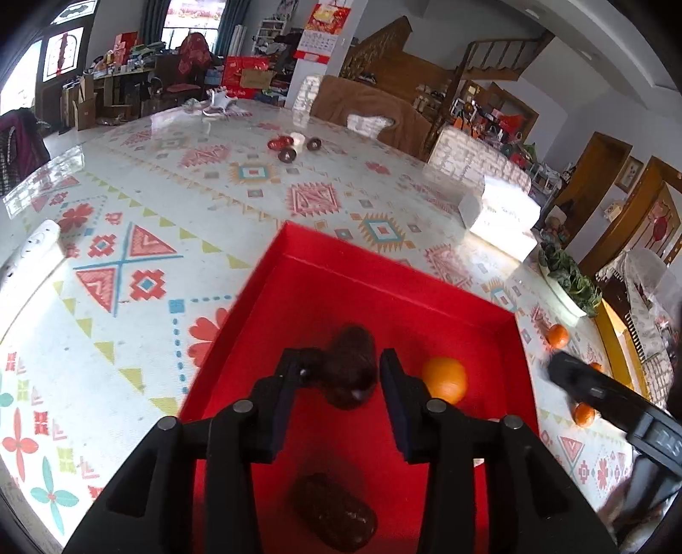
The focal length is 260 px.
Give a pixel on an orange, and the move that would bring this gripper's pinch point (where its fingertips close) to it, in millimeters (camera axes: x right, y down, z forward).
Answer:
(446, 379), offset (64, 21, 11)

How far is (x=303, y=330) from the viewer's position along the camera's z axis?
0.580ft

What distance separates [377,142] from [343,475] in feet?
2.257

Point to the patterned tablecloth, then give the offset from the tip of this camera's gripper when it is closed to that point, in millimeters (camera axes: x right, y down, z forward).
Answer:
[128,239], offset (-191, -78, 46)

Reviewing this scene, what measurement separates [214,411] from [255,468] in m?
0.039

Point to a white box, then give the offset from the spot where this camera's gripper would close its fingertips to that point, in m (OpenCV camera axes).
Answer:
(503, 217), offset (0.266, -0.148, 0.226)

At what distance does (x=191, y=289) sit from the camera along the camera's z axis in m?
0.171

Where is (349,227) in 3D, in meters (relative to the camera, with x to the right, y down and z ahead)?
(0.010, -0.066, 0.283)

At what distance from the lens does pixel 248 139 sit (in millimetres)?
384

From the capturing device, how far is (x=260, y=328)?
0.167 meters

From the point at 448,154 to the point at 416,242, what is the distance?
2.144 ft

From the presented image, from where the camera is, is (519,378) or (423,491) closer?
(423,491)

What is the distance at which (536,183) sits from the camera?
2.826 metres

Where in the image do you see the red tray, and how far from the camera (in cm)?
(299, 273), 20.9 cm

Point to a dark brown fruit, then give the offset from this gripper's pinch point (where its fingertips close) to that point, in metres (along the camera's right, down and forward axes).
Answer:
(350,362), offset (0.004, -0.003, -0.022)

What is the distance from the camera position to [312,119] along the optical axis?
1.949ft

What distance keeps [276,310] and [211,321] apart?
4.7 cm

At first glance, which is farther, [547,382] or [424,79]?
[424,79]

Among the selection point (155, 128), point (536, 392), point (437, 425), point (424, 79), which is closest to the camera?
point (437, 425)

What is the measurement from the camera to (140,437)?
0.314 ft

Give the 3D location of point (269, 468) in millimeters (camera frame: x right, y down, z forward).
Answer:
(-37, 96, 111)

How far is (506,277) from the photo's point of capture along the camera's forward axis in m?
0.340
